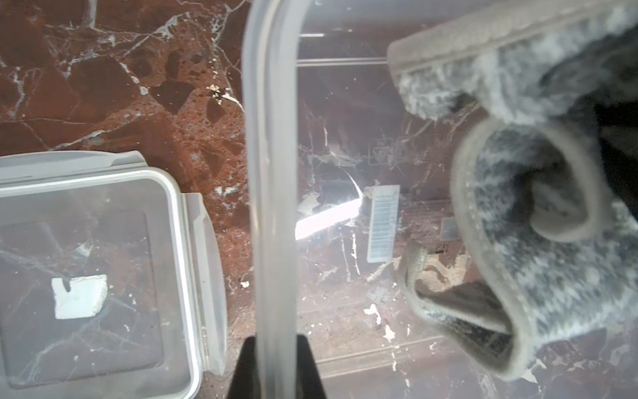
the spot at (74, 283) depth from viewpoint: 22.3 cm.
depth reading for the spot at (33, 46): 19.7 cm.
the spot at (109, 89) z-depth: 21.2 cm.
the spot at (146, 306) camera range: 23.6 cm.
depth to the spot at (259, 393): 7.6 cm.
viewer distance to the spot at (320, 359): 27.1 cm.
